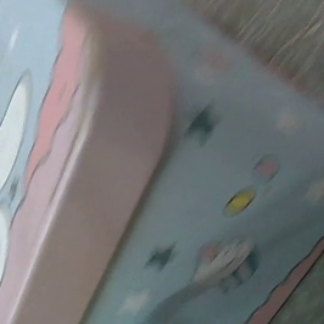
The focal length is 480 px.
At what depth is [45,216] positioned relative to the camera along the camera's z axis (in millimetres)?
83

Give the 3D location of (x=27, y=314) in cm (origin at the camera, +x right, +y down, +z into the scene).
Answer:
(-2.7, 3.0, 9.2)

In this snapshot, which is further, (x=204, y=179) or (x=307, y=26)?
(x=307, y=26)

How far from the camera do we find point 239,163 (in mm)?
93

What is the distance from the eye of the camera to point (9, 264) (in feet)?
0.319

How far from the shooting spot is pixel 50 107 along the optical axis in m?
0.089

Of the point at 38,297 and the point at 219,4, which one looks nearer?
the point at 38,297

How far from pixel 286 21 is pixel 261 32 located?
1.1 cm

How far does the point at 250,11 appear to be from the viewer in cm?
16.7

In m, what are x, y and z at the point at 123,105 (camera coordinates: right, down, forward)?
(-0.006, -0.009, 0.077)

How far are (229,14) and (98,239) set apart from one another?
0.117 meters

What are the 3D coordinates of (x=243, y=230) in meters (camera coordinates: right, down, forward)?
(0.018, 0.015, 0.103)

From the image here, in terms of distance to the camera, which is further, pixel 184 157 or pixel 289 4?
pixel 289 4

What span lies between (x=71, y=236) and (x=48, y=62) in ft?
0.112

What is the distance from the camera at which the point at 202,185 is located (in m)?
0.092

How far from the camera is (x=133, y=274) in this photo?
0.098 meters

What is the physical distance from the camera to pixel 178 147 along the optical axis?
8.5 cm

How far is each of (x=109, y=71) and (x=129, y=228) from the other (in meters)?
0.030

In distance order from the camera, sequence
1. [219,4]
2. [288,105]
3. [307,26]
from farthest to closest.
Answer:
[219,4]
[307,26]
[288,105]

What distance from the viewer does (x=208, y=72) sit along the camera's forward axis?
0.096m

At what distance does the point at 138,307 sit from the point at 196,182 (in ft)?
0.112

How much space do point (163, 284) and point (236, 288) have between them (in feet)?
0.071

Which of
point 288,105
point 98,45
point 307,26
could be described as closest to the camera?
point 98,45
